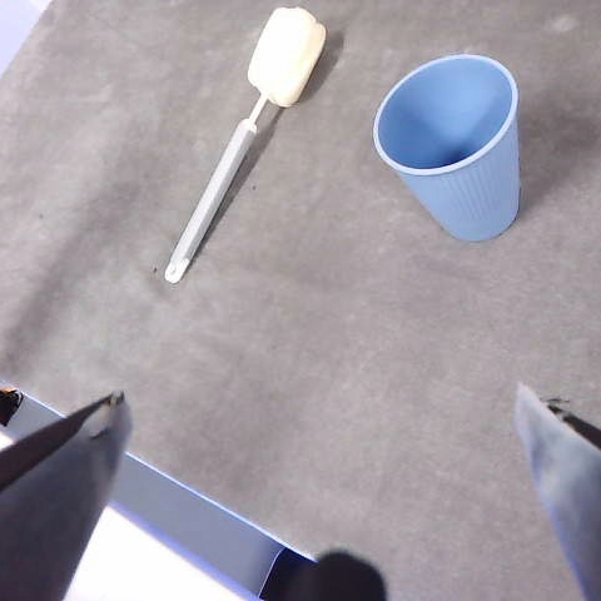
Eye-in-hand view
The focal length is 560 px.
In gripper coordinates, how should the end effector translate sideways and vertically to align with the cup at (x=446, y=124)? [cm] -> Go 8 centimeters to the right and 4 centimeters up.
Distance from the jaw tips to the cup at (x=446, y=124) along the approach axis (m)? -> Approximately 0.28 meters.
